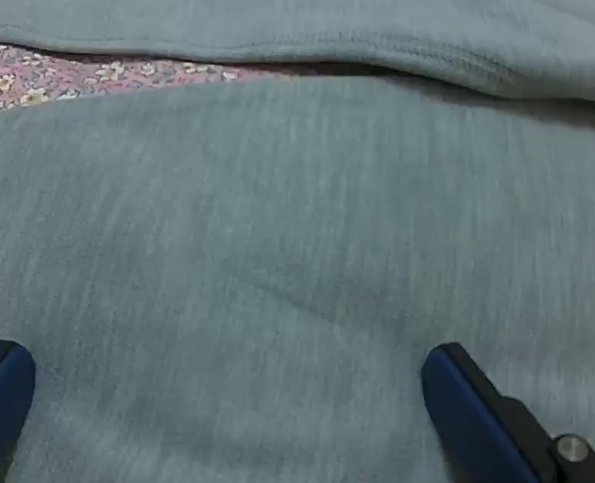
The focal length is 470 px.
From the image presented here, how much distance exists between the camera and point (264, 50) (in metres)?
0.148

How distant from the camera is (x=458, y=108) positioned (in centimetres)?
13.8

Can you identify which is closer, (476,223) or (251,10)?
(476,223)

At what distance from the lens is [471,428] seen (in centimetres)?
8.1

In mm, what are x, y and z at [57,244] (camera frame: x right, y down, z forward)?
(-60, 1, 108)

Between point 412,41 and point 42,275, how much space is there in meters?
0.130

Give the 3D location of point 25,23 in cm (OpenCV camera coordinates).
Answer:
(-12.2, -10.0, 17.2)

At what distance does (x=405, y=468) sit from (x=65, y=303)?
84mm

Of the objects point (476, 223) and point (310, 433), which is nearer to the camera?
point (310, 433)

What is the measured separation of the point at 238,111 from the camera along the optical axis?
131 mm

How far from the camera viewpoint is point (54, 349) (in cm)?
9.4

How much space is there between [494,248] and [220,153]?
0.076m

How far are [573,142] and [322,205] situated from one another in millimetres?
91

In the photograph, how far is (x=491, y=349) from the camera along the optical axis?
0.100m

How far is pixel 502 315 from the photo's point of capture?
105mm

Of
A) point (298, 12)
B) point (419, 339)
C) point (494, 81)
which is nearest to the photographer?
point (419, 339)

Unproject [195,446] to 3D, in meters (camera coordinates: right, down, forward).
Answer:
(-0.019, 0.041, 0.086)

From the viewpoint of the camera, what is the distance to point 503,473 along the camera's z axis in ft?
0.229

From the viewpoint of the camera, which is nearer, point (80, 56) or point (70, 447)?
point (70, 447)

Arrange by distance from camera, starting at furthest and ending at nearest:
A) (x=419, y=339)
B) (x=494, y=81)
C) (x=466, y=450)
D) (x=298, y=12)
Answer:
(x=298, y=12) → (x=494, y=81) → (x=419, y=339) → (x=466, y=450)

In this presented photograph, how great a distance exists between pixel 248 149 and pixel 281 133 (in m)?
0.011

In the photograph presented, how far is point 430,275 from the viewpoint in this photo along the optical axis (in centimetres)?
10.9

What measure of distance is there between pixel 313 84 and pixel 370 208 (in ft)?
0.156
